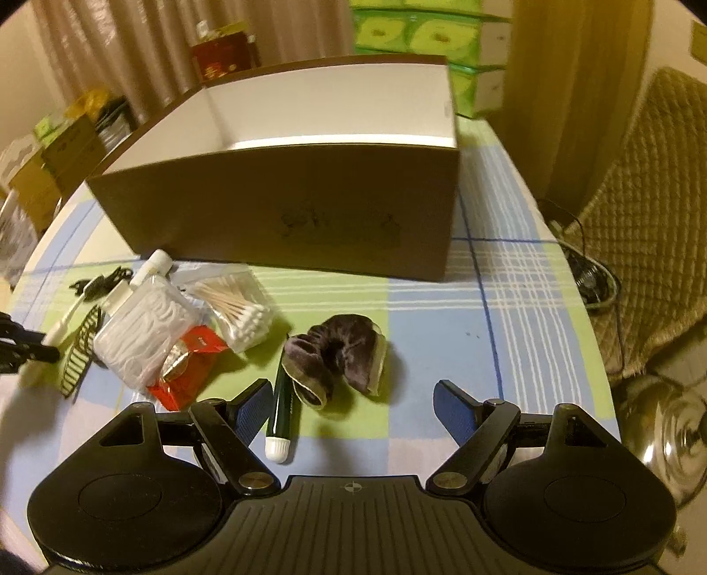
The point at (182, 300) and the brown box @ (283, 199): distance?
[A] 8 inches
[B] 5 inches
=> B
the depth at the brown box @ (283, 199)?
[A] 9 inches
[B] 3 inches
[C] 17 inches
[D] 5 inches
=> A
The point at (632, 254) — depth?
[A] 22 inches
[B] 5 inches
[C] 11 inches
=> A
How far away does the point at (609, 212) sit from the point where this was shot?
[A] 17 inches
[B] 25 inches
=> B
Estimate the real-world distance between the point at (632, 254) and the point at (383, 140).
[A] 26 inches
[B] 37 inches
[C] 53 inches
[D] 18 inches
=> A
Quick sanity check: the point at (451, 348) more than 5 inches out from the camera?
[A] No
[B] Yes
=> B
For the point at (383, 140) and the point at (540, 238), whose distance to the camera is larger?
[A] the point at (540, 238)
[B] the point at (383, 140)
=> B
Estimate depth: the point at (182, 300).
[A] 10 inches
[B] 20 inches
=> A
